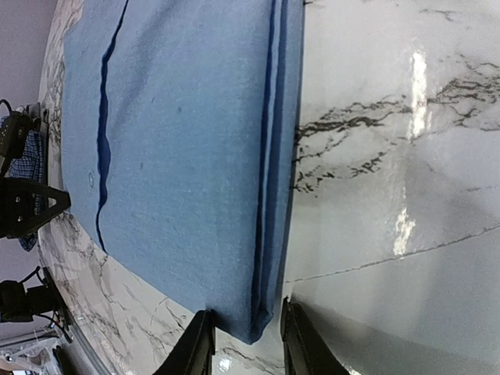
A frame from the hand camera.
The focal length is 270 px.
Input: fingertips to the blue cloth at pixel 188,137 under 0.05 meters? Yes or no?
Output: no
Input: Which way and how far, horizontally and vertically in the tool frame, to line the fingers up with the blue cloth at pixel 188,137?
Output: 0.025 meters to the left; 0.056 meters up
